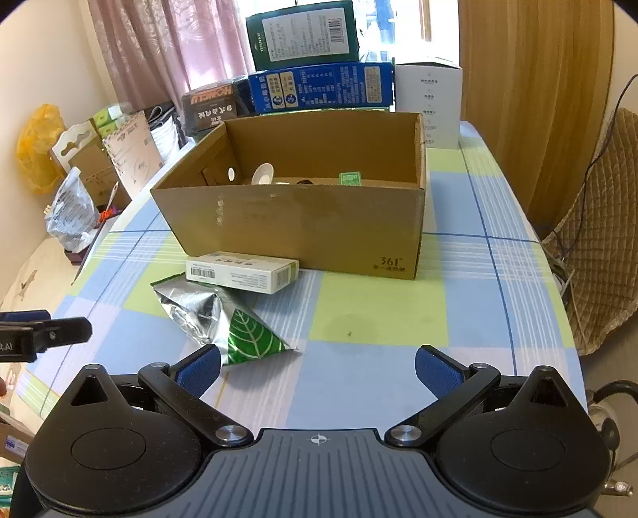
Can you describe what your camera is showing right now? I see a table with a checked cloth holding several boxes and a shiny packet, with my black gripper in the foreground and a curtained window behind.
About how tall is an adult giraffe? An adult giraffe is usually about 4.5 to 5.5 metres tall.
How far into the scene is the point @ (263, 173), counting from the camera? 44.3 centimeters
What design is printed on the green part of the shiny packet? A leaf with pale veins
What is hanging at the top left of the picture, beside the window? It is a pinkish-mauve curtain.
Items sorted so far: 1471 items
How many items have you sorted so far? 1471 items
